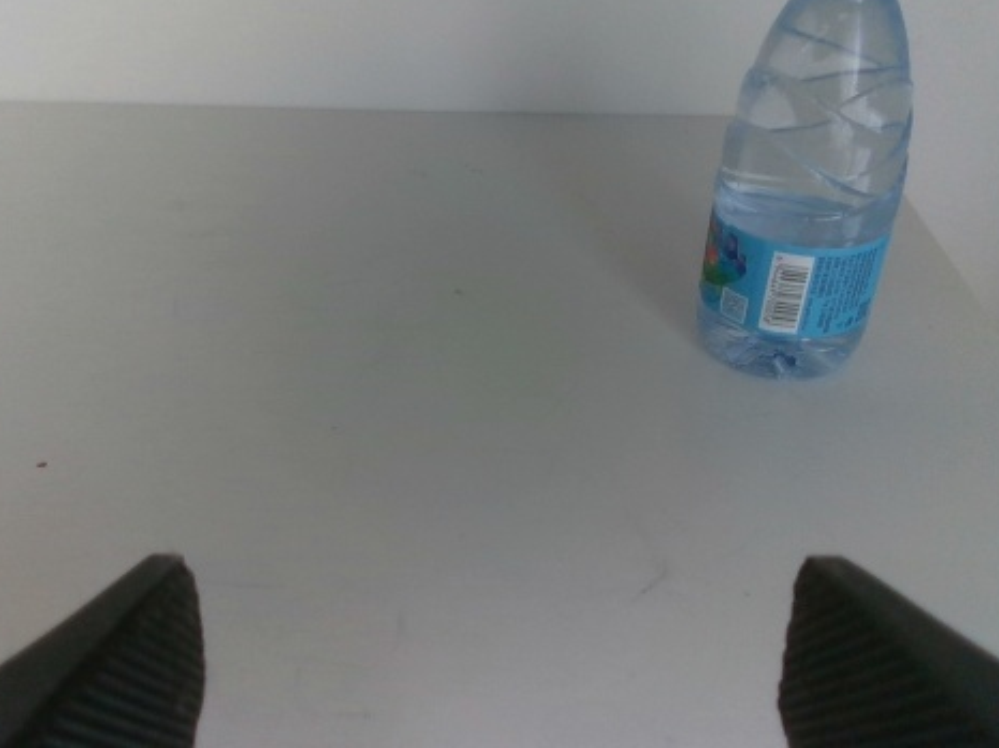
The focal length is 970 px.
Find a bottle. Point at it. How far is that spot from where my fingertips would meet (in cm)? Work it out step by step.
Where the fingertips would meet: at (502, 619), depth ≈ 11.9 cm
Bottle: at (817, 138), depth ≈ 32.9 cm
Forward = object depth − fingertip depth = 32.9 − 11.9 = 21.0 cm
Right of the fingertips ≈ 11.8 cm
Down from the fingertips ≈ -10.7 cm
Straight-line distance = √(forward² + right² + down²) = √(21.0² + 11.8² + (-10.7)²) = 26.4 cm
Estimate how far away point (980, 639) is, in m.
0.296
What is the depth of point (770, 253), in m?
0.348
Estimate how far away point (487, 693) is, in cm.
28.0
